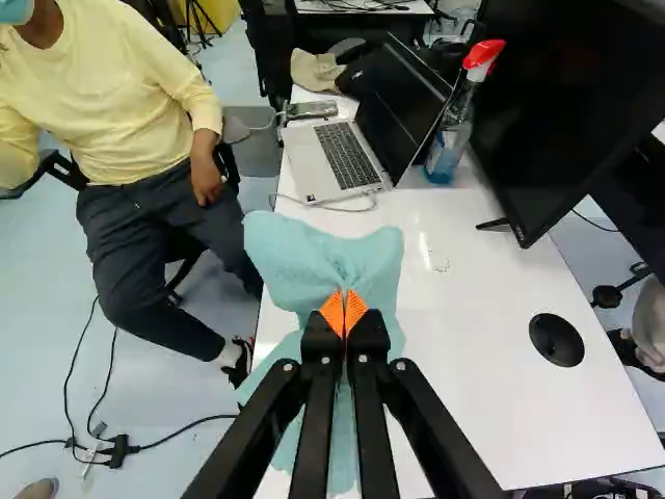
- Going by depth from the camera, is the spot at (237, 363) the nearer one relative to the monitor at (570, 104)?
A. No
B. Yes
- A
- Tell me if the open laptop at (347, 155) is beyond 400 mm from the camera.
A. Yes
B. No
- A
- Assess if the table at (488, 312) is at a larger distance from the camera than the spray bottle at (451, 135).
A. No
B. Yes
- A
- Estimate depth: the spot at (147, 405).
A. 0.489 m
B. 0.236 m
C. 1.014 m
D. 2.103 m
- C
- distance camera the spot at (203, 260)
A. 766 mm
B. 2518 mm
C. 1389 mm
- C
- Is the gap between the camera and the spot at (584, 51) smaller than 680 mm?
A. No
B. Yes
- B
